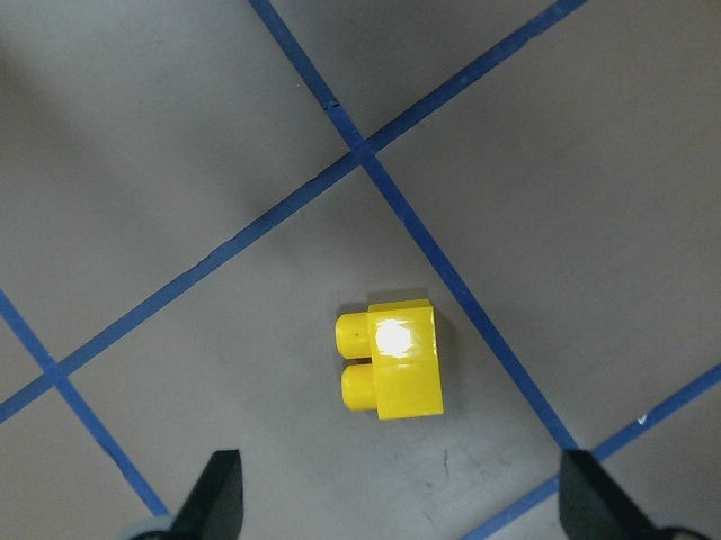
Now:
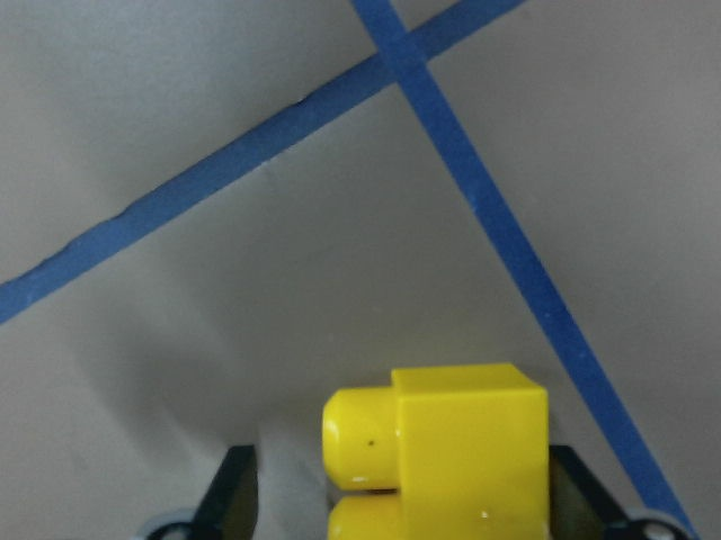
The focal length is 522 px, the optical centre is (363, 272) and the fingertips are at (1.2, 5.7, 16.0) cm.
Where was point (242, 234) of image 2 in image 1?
[291, 243]
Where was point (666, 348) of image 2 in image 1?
[507, 286]
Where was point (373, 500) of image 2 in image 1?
[361, 364]
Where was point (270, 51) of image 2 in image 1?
[299, 154]
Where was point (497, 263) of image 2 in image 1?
[417, 249]
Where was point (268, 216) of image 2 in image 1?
[303, 234]
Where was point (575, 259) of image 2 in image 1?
[457, 245]
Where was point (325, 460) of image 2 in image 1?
[337, 347]
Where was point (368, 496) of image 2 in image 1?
[358, 364]
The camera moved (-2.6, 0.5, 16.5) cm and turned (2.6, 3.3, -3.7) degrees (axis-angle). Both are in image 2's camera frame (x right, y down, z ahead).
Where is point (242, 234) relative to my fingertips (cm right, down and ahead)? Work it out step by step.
Match in image 1: (291, 243)
Lens distortion: small
With the camera's turn undone = (291, 243) rotated by (-2.6, -3.3, 3.7) degrees = (262, 261)
Parallax in y = 261 - 234 = 27 px
Pixels from centre = 261 - 272 = -11 px
Depth = (focal length · move down - pixels from centre · move ahead) / parallax = (522 · 0.5 - (-11) · 16.5) / 27 = (261 - (-181.5)) / 27 = 442.5 / 27 = 16.4 cm
Right of the camera = (x - centre x) · depth / focal length = (242 - 363) · 16.4 / 522 = -3.8 cm
Down from the camera = (y - centre y) · depth / focal length = (234 - 272) · 16.4 / 522 = -1.2 cm
From the fingertips = (right, down, depth) - fingertips = (-3.8, -1.2, 16.4) - (1.2, 5.7, 16.0) = (-5.0, -6.9, 0.4) cm
If I closed now, would that point be between the fingertips? no
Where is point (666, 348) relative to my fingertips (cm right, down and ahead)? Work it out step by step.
Match in image 1: (507, 286)
Lens distortion: small
With the camera's turn undone = (507, 286) rotated by (-2.6, -3.3, 3.7) degrees = (474, 318)
Parallax in x = 474 - 666 = -192 px
Pixels from centre = 474 - 363 = 111 px
Depth = (focal length · move right - pixels from centre · move ahead) / parallax = (522 · (-2.6) - 111 · 16.5) / (-192) = (-1357.2 - 1831.5) / (-192) = -3188.7 / (-192) = 16.6 cm
Right of the camera = (x - centre x) · depth / focal length = (666 - 363) · 16.6 / 522 = 9.6 cm
Down from the camera = (y - centre y) · depth / focal length = (348 - 272) · 16.6 / 522 = 2.4 cm
From the fingertips = (right, down, depth) - fingertips = (9.6, 2.4, 16.6) - (1.2, 5.7, 16.0) = (8.4, -3.3, 0.6) cm
If I closed now, would that point be between the fingertips? no
